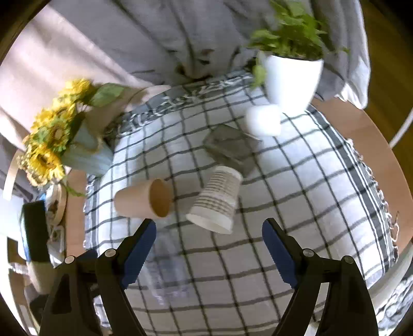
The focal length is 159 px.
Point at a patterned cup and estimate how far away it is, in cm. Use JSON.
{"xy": [217, 199], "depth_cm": 21.1}
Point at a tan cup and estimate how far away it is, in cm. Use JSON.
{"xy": [143, 199], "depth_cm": 23.5}
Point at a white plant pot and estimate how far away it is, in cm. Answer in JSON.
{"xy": [291, 77], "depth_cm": 22.0}
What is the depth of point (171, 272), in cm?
23.6
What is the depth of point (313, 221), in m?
0.20
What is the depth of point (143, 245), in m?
0.09
